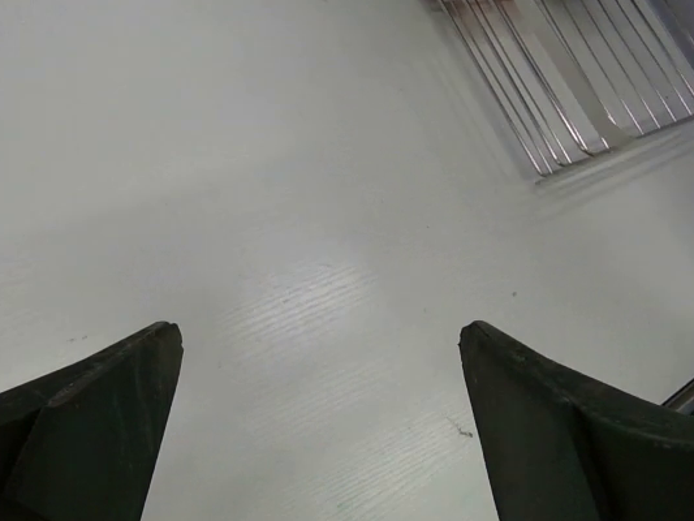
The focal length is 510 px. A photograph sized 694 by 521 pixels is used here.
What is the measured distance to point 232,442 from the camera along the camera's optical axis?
0.309m

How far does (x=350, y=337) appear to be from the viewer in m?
0.359

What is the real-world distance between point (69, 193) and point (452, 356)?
0.288m

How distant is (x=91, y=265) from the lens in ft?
1.031

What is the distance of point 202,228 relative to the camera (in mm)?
348

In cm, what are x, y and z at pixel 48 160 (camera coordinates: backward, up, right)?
(-32.6, 6.4, -19.3)

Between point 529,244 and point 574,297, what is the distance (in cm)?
6.1

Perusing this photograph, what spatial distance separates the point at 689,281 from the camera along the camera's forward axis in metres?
0.508

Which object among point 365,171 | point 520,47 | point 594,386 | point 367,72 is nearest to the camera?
point 594,386

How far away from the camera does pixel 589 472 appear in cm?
7.5

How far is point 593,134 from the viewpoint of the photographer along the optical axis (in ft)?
1.734

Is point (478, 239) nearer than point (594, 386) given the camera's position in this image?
No

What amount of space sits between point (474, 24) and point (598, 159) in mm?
186

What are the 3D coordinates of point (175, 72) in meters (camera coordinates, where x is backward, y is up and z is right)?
(-0.380, 0.140, -0.128)

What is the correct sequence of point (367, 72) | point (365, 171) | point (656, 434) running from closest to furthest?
point (656, 434) → point (365, 171) → point (367, 72)

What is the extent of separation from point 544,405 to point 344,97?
0.378m

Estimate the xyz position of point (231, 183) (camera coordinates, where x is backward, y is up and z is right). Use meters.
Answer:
(-0.367, 0.056, -0.083)

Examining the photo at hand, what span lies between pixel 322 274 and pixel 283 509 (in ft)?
0.515

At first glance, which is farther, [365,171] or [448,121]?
[448,121]

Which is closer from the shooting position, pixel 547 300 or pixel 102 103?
pixel 102 103

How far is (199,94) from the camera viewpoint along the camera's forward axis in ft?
1.252

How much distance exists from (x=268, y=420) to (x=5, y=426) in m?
0.260

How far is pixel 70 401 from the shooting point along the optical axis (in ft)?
0.288
